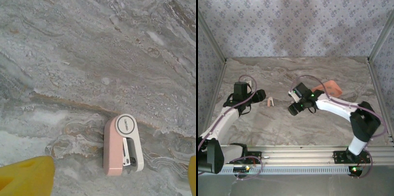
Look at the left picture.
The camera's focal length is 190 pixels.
Input: What's the sideways correction so the jaws line up with the pink stapler near <123, 143> (meters)?
Output: 0.003 m to the right
